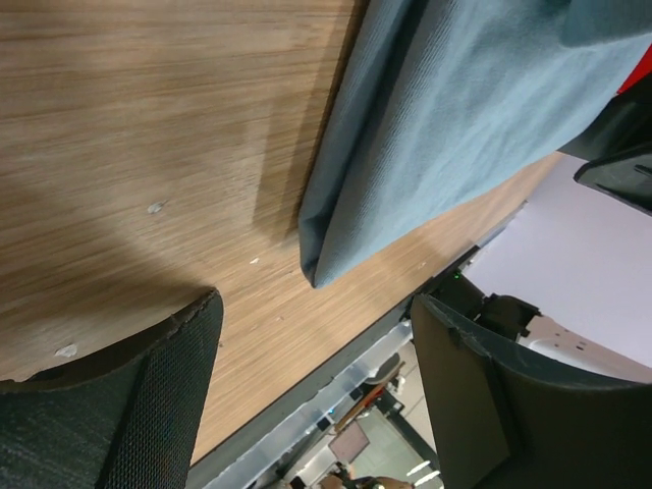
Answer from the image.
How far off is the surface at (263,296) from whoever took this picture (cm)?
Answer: 18.3
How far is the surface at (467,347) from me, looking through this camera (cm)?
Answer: 9.0
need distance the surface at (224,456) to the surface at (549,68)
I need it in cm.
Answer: 40.4
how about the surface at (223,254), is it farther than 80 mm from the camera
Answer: Yes.
